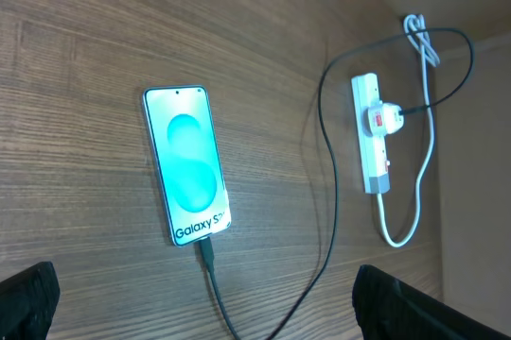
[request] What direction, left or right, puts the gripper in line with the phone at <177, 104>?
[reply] left
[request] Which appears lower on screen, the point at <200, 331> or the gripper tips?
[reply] the point at <200, 331>
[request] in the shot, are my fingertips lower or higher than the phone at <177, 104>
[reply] lower
